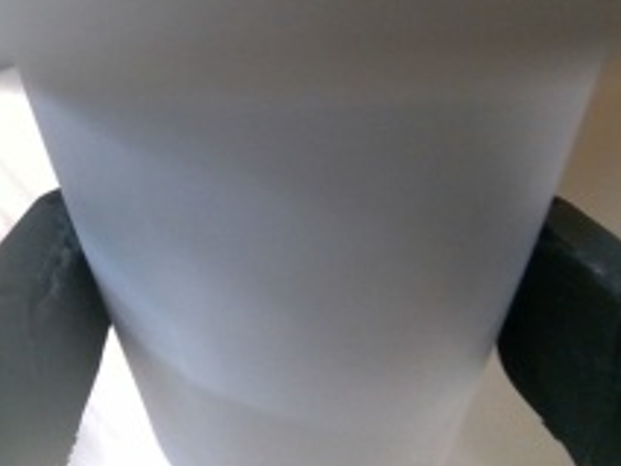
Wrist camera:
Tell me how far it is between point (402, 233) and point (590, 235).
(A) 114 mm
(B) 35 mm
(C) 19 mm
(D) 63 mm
(B)
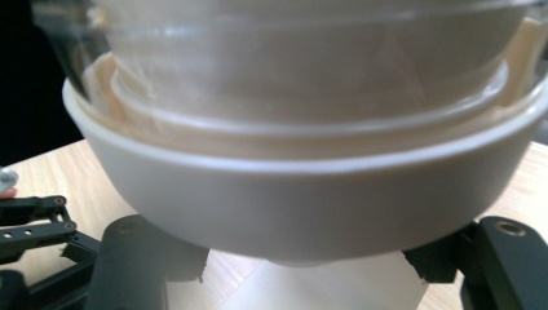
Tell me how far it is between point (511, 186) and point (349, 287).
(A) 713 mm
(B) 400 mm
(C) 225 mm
(C)
